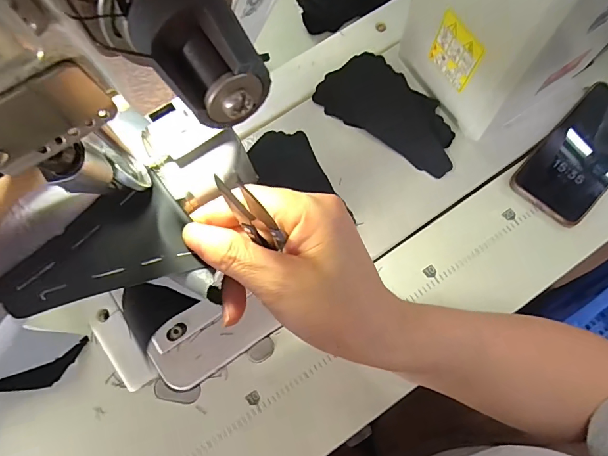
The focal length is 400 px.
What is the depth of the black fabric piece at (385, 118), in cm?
41.5
